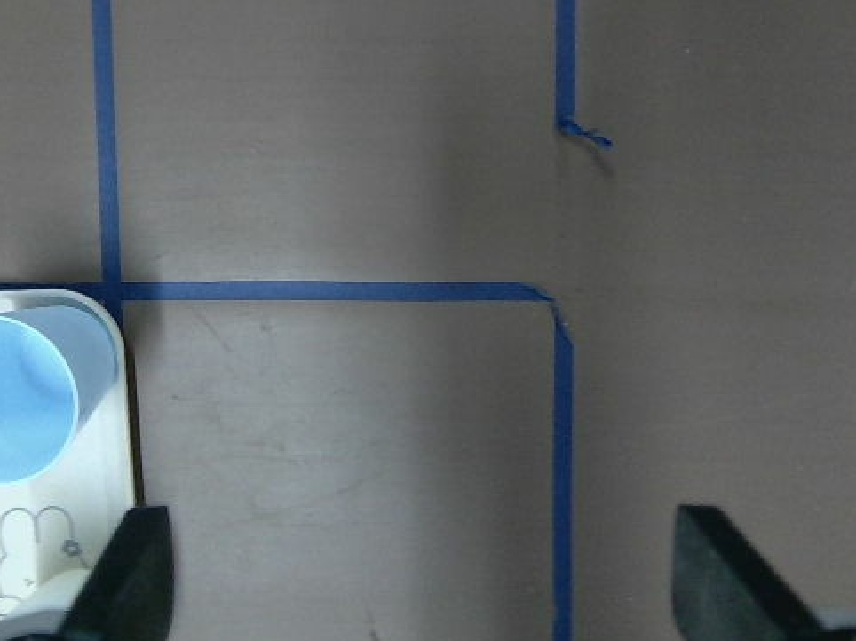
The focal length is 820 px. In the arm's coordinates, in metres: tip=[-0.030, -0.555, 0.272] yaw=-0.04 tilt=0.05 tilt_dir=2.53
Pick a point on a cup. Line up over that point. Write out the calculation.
Cup: pixel (4, 387)
Going straight down, the gripper lands at: (413, 295)
Gap right in the picture ≈ -0.202 m
Gap up in the picture ≈ -0.039 m
Picture right, in the arm's axes = (cos(yaw), sin(yaw)) = (cos(-0.04), sin(-0.04)) = (0.999, -0.040)
Picture up, in the arm's axes = (-sin(yaw), cos(yaw)) = (0.040, 0.999)
Move = gap right · picture right + gap up · picture up = -0.202 · (0.999, -0.040) + (-0.039) · (0.040, 0.999) = (-0.203, -0.031) m
Target = tip + move = (-0.030, -0.555) + (-0.203, -0.031) = (-0.233, -0.586) m
Length of the move = √((-0.203)² + (-0.031)²) = 0.205 m
Lined up before the move (within 0.02 m)? 0.205 ≥ 0.02, so no
